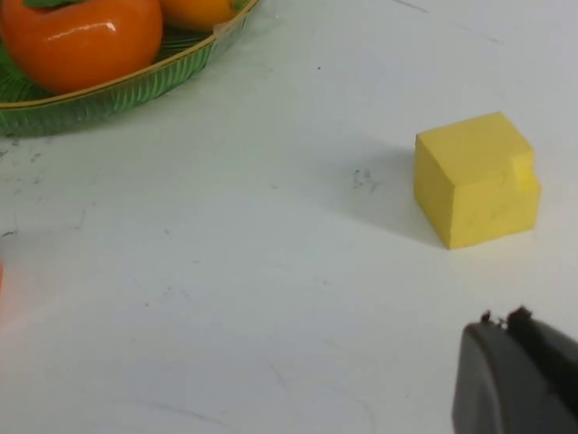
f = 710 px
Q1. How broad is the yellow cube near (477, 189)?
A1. 4.7 centimetres

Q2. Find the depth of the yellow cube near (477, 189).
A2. 25.8 centimetres

